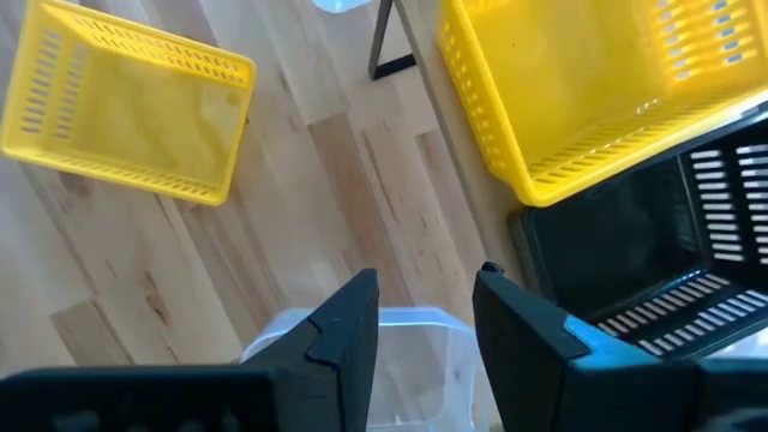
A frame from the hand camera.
<question>Which direction, right or left, takes the gripper closer to the yellow basket at 129,96?</question>
<answer>left</answer>
<question>If the yellow basket at 129,96 had to go to where the black basket at 643,256 is, what would the move be in the camera's left/right, up/down and forward/back directions? Give it in millimeters.</question>
<answer>right 395 mm, down 128 mm and back 59 mm</answer>
